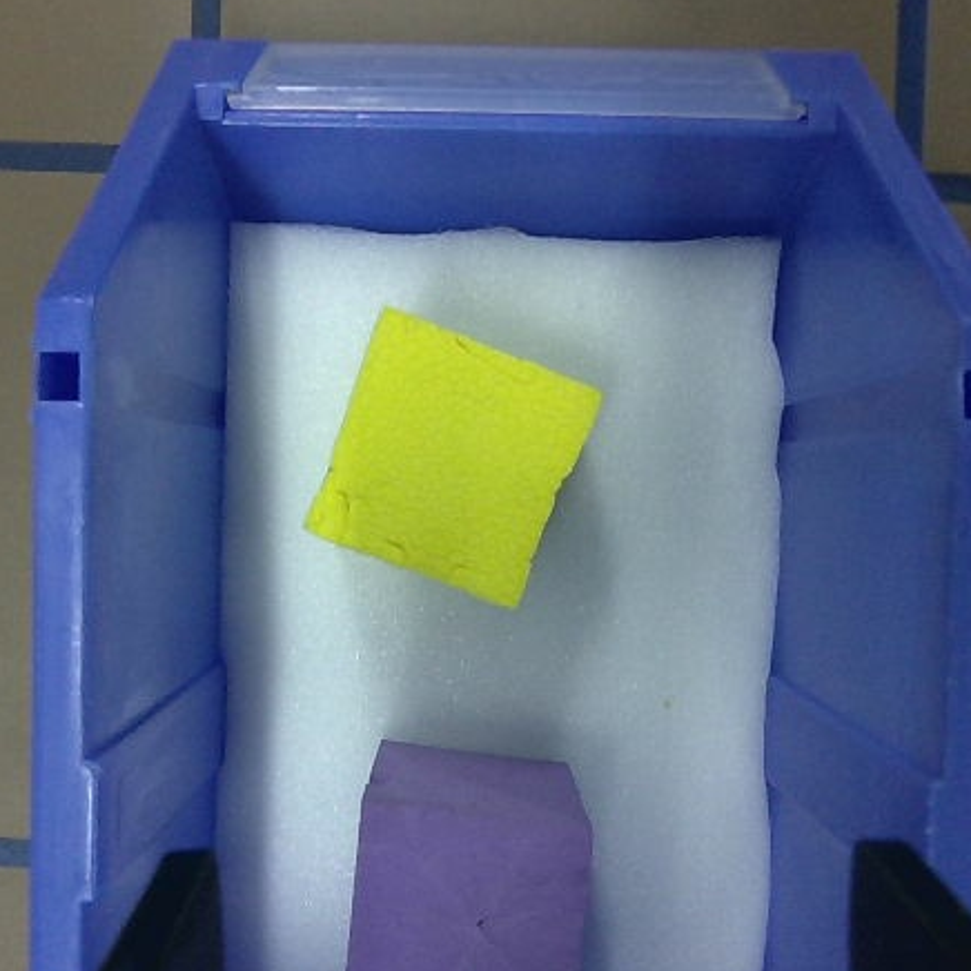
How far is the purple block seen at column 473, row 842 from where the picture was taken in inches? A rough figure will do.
10 in

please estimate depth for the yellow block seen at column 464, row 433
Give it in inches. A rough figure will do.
10 in

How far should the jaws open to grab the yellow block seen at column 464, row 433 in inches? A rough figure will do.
2 in

